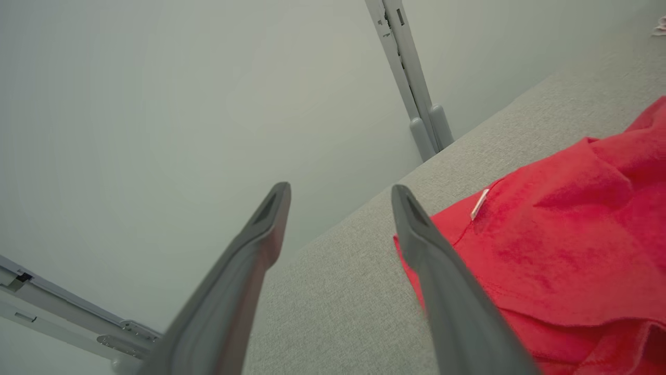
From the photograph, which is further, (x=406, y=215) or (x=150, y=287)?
(x=150, y=287)

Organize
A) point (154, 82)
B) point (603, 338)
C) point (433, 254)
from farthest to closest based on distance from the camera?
point (154, 82), point (603, 338), point (433, 254)

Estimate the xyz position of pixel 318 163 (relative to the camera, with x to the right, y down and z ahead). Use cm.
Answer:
(-3.7, -4.4, 65.4)

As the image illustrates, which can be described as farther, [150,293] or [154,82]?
[150,293]

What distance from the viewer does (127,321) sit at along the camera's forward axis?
673mm

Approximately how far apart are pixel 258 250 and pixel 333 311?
0.730 feet

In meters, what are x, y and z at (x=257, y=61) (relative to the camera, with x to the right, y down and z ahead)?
(-0.152, -0.243, 0.516)

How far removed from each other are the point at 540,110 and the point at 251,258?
0.431m

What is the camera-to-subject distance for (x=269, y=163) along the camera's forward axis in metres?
0.616

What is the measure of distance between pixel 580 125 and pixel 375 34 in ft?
1.401

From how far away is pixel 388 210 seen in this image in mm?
344

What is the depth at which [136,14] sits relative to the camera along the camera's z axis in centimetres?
42.5

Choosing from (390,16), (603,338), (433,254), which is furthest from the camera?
(390,16)

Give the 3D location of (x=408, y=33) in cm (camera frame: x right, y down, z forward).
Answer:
(17.5, -33.8, 57.9)

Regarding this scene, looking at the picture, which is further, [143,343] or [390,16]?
[143,343]

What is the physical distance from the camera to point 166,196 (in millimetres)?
576

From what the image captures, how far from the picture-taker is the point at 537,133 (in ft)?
1.023

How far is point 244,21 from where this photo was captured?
0.479 metres

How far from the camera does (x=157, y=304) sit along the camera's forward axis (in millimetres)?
691

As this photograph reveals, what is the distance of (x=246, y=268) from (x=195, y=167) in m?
0.576

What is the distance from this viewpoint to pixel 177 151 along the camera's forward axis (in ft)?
1.781

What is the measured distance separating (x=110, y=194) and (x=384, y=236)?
59.2 centimetres

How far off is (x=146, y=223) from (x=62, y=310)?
251 millimetres
